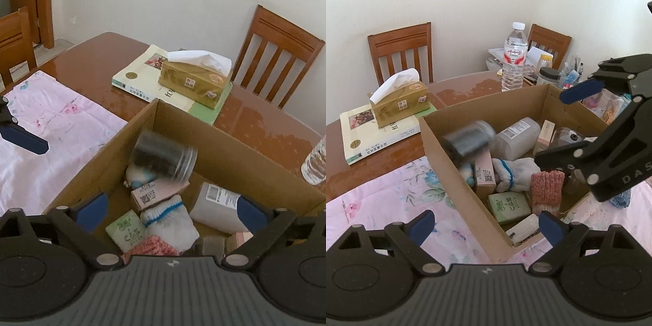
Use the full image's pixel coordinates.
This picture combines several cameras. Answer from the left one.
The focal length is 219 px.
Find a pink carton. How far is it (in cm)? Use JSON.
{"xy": [156, 191], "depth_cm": 28.3}
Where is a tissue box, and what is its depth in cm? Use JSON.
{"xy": [195, 82], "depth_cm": 40.9}
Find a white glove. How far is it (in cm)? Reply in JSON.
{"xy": [171, 220], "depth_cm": 24.9}
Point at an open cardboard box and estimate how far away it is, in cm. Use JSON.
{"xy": [109, 156], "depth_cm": 24.4}
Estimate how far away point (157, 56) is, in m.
0.515
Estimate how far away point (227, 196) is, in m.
0.270
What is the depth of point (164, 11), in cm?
115.0
